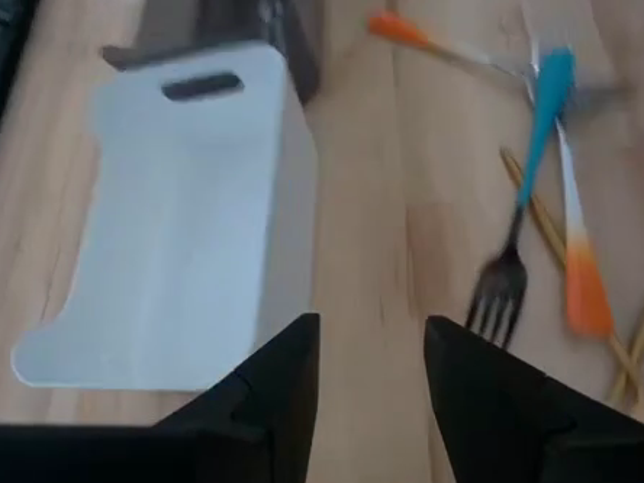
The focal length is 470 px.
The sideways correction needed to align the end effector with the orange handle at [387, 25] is 2.7cm to the right.
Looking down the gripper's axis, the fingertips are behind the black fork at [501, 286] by 14.1cm.
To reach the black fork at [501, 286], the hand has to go right.
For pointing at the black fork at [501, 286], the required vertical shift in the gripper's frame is down.
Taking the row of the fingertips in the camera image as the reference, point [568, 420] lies below it.
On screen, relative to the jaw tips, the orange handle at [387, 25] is higher.
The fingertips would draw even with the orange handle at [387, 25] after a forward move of 30.0cm.
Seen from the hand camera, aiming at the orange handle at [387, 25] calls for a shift up.
